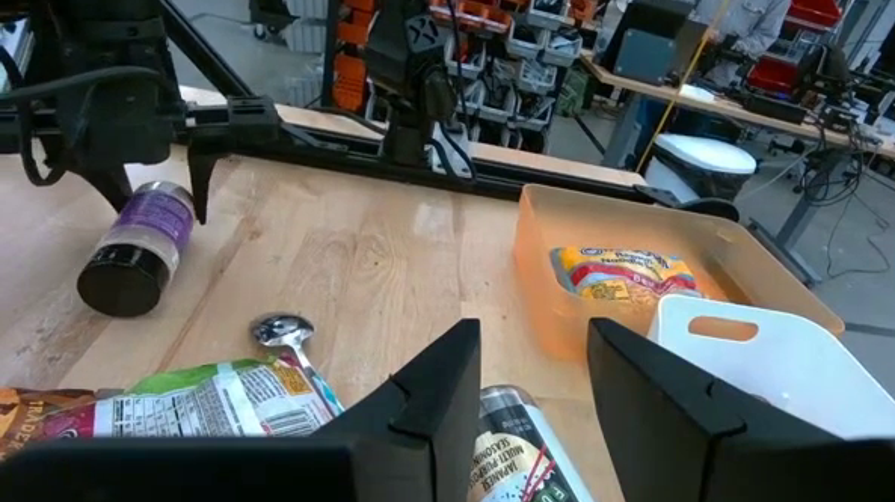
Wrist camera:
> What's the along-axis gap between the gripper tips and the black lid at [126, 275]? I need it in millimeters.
Something like 183 millimeters.
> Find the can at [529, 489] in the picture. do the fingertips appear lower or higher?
The fingertips are higher in the picture.
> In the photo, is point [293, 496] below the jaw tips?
Yes.
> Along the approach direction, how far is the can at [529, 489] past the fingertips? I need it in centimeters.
About 7.2 centimeters, forward only.
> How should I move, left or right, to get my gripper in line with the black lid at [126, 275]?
Easy: left.
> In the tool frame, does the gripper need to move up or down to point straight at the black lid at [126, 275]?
Move the gripper down.
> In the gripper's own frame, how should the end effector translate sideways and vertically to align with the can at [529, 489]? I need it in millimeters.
You'd move 9 millimeters to the right and 121 millimeters down.
